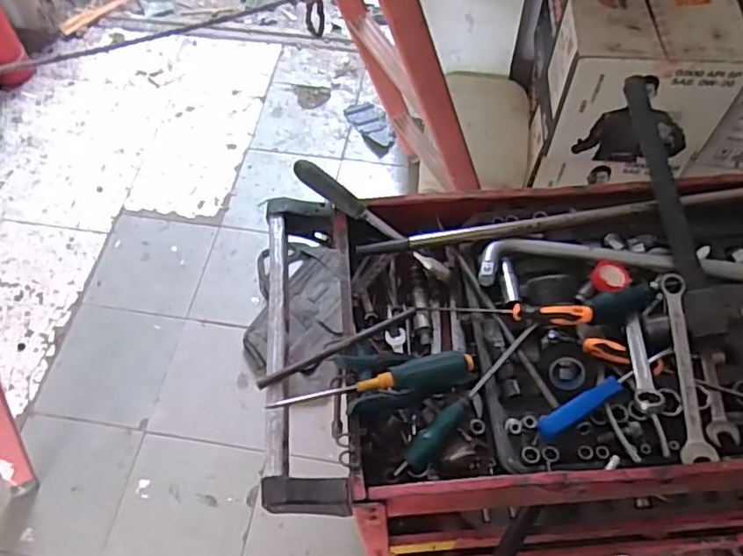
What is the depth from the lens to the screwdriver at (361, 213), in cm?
78.0
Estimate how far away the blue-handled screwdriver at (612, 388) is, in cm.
65.6
